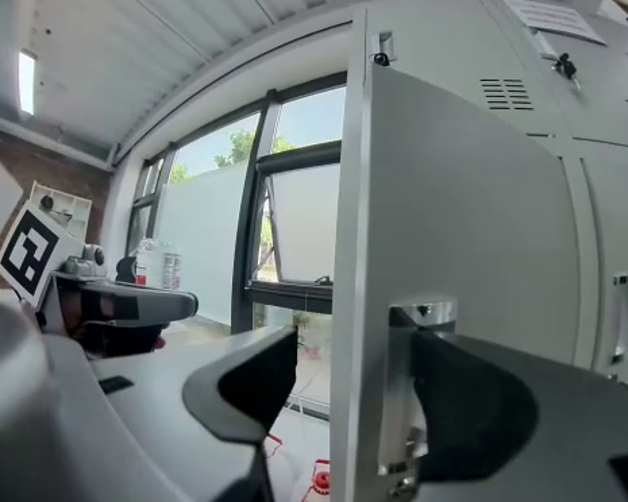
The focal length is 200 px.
Of pixel (282, 46) and pixel (210, 209), the camera is closer to pixel (282, 46).
The distance from pixel (282, 46) to pixel (200, 235) is 62.0 inches.
Of pixel (342, 379) and pixel (314, 401), the more distant from the viewpoint is pixel (314, 401).
As for pixel (200, 235) and pixel (478, 56), the farther away is pixel (200, 235).
Along the camera's viewing axis, pixel (512, 78) is 5.5 inches out.
